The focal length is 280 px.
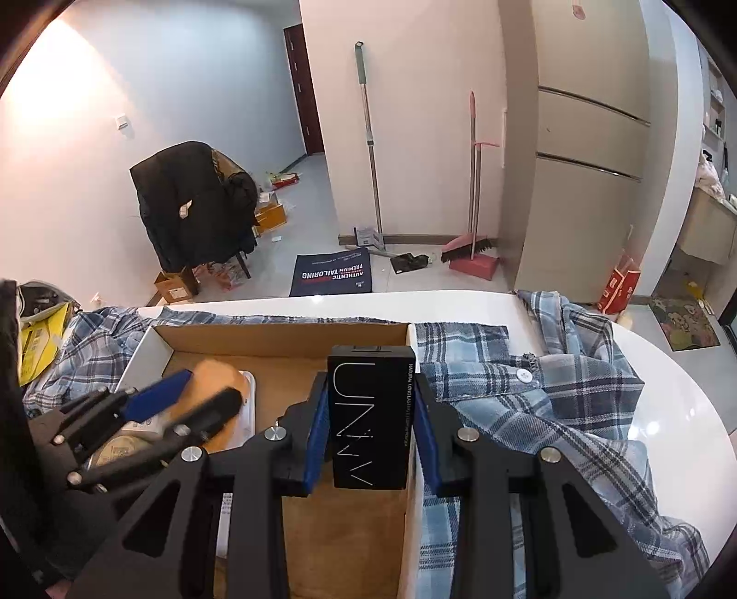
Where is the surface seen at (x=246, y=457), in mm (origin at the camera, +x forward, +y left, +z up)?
(65, 33, -41)

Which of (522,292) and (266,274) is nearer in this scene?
(522,292)

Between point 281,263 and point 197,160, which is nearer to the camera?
point 197,160

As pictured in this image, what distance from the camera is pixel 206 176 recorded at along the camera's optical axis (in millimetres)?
1056

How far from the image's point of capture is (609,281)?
0.99m

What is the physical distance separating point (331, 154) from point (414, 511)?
5.062 ft

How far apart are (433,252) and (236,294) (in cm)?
116.4

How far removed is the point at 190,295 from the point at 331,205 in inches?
51.65

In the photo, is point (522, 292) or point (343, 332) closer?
point (343, 332)

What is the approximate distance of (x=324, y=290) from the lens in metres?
1.43

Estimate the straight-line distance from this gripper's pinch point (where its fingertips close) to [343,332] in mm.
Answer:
67

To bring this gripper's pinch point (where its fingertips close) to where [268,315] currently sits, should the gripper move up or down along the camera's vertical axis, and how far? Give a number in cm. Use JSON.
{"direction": "up", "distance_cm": 2.8}

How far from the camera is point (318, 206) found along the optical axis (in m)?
2.24

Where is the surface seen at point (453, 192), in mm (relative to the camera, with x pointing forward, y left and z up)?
(1351, -454, 605)

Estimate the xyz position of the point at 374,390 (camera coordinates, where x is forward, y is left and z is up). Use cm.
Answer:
(10.6, -0.3, -3.2)

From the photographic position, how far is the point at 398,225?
1.56m

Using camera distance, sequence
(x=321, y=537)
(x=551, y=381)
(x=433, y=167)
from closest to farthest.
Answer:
(x=321, y=537)
(x=551, y=381)
(x=433, y=167)

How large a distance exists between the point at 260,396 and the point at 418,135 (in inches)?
54.48

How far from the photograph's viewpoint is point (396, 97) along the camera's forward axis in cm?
107.0

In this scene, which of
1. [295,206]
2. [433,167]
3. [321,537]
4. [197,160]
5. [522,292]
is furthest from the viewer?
[295,206]

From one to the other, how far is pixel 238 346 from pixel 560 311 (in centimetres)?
27.7

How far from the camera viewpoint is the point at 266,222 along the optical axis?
200.6 cm

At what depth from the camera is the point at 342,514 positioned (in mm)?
135

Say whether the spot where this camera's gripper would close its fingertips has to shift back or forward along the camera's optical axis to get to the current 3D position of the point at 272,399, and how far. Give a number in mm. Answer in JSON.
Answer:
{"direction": "forward", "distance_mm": 64}

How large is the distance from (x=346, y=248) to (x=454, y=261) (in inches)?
26.09

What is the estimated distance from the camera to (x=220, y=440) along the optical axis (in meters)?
0.12

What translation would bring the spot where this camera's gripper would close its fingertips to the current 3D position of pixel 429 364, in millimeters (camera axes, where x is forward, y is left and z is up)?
(70, -43, -4)
